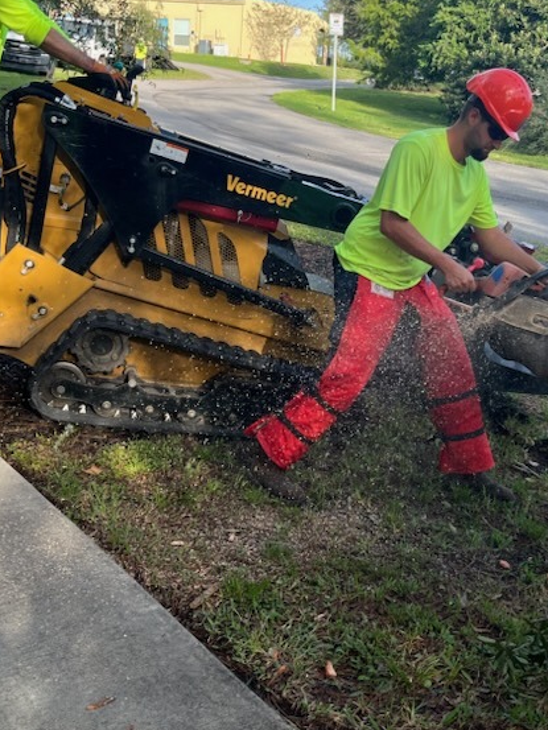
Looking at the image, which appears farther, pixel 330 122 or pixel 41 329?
pixel 330 122

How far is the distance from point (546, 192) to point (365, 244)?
13.1 metres

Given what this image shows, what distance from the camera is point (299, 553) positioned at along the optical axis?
12.8ft

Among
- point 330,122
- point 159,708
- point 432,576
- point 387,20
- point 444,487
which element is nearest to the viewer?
point 159,708

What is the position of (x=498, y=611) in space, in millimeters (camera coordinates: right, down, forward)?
(777, 851, 3611)

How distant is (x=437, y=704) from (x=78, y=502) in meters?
1.66

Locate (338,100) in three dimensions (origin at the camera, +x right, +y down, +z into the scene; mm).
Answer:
(2231, -9116, 35458)

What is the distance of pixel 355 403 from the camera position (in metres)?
5.47

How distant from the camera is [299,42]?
7793 centimetres

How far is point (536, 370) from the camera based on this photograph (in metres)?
4.10

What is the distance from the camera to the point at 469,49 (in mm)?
27705

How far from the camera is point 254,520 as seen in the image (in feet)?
13.5

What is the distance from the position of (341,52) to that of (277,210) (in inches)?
2930

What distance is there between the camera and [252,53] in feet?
249

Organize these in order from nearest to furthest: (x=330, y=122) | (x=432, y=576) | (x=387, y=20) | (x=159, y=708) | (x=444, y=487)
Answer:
(x=159, y=708) < (x=432, y=576) < (x=444, y=487) < (x=330, y=122) < (x=387, y=20)

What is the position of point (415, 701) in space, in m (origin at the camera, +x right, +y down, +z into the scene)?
(0.42, 0.99, 3.11)

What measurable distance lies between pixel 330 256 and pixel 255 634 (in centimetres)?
575

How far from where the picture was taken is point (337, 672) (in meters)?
3.22

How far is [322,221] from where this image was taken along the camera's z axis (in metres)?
4.79

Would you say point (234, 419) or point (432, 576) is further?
point (234, 419)

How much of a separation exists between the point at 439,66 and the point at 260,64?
3651 cm

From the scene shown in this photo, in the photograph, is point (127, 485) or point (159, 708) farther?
point (127, 485)

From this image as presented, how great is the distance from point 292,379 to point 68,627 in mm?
1901
